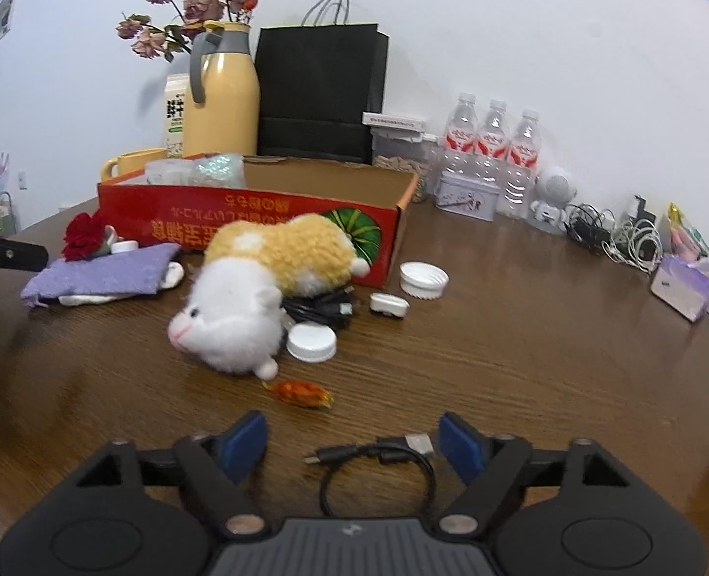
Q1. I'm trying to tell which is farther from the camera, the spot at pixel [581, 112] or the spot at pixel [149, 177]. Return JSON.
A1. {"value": "spot at pixel [581, 112]"}

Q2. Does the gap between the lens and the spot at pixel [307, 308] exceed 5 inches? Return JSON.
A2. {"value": true}

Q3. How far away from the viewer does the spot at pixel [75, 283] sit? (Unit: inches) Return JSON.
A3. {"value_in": 9.4}

